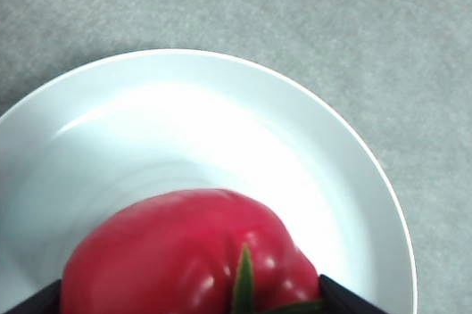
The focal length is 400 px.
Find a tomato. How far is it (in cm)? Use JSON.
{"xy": [152, 280], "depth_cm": 10.1}
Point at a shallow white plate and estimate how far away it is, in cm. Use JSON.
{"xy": [129, 128], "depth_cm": 16.9}
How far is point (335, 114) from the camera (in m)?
0.169
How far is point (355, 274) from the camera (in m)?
0.179
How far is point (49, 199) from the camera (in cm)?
16.2
